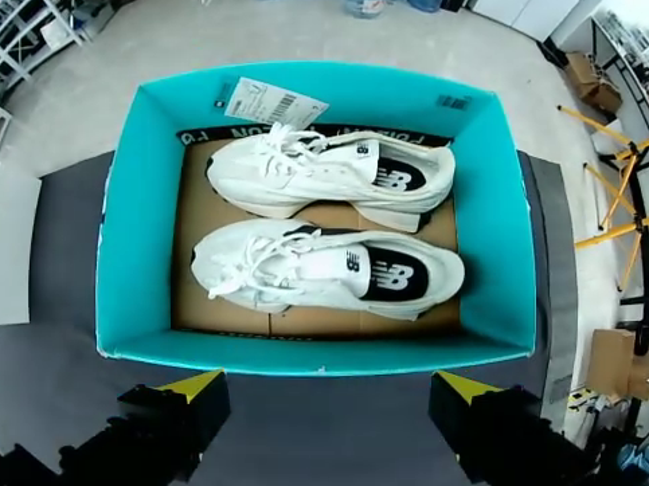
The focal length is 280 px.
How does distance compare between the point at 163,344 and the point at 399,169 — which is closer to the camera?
the point at 163,344

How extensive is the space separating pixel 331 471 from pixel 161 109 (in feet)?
1.75

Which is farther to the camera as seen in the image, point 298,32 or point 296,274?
point 298,32

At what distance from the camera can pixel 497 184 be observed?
0.26 meters

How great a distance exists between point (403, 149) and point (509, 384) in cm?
38.2

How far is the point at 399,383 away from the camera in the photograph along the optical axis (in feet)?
1.09

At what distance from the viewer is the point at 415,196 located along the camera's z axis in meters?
0.28

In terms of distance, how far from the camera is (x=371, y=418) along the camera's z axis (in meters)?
0.32

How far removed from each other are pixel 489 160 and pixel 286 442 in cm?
44.0

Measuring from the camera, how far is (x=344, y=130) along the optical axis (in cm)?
36.3

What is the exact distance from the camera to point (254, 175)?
299mm

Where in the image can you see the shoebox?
(311, 352)

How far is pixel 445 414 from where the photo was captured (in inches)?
3.41

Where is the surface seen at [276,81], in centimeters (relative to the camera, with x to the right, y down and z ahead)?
(-5.2, -17.4, 26.3)

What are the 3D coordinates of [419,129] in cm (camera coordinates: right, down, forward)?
(12.7, -15.6, 34.6)

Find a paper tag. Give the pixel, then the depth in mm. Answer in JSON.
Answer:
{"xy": [272, 104], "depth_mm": 301}

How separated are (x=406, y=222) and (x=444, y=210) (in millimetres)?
76

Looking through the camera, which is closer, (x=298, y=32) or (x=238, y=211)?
(x=238, y=211)

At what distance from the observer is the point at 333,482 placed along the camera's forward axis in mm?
297
